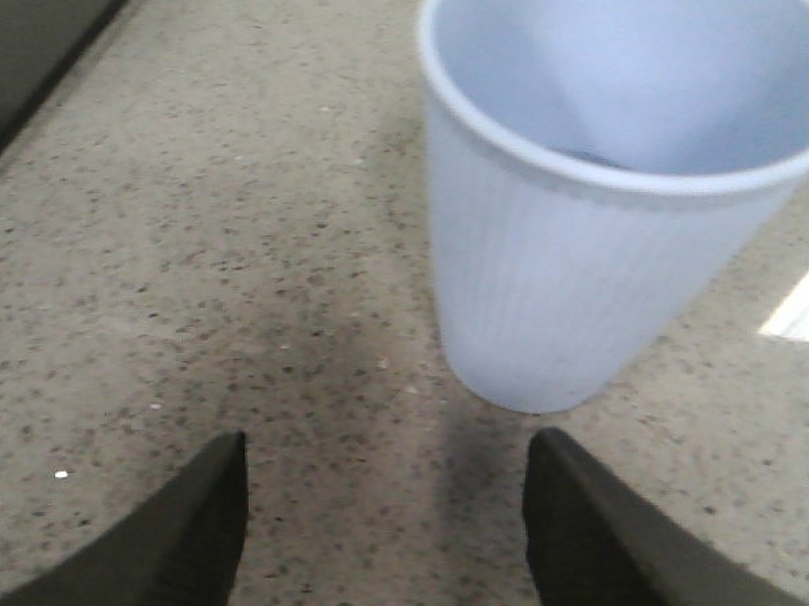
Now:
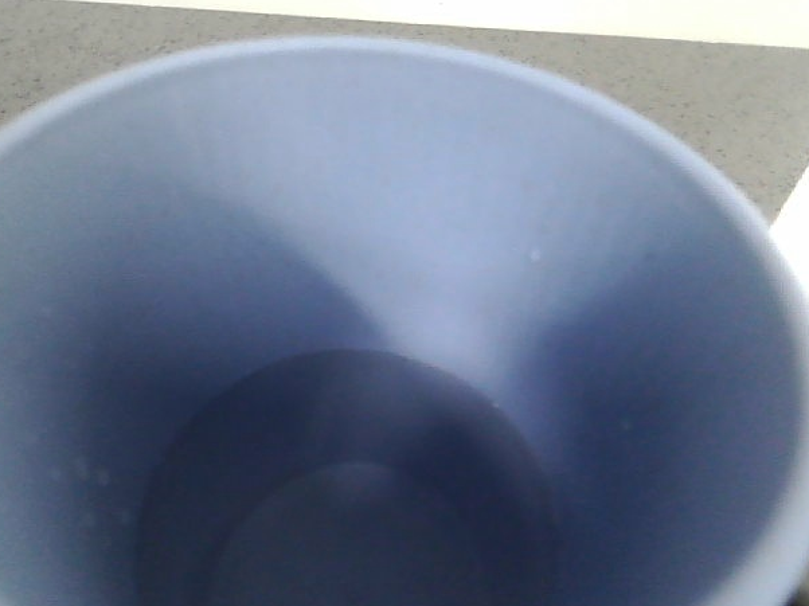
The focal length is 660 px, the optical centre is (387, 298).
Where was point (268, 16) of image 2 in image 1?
out of view
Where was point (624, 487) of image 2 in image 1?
on the gripper
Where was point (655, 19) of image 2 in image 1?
out of view
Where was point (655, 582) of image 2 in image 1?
on the gripper
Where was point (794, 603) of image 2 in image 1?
on the gripper
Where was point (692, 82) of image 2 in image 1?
out of view
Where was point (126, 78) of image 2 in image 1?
out of view
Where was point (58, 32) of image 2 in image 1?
out of view
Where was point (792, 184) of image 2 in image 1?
out of view
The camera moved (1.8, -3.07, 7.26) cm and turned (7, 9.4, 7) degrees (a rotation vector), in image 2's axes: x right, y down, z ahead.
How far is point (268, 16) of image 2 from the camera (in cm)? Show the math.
In image 1: out of view, so can't triangulate
Depth: about 33.5 cm
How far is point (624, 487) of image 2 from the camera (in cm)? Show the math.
In image 1: it moves with the camera, so can't triangulate
Depth: about 8.2 cm
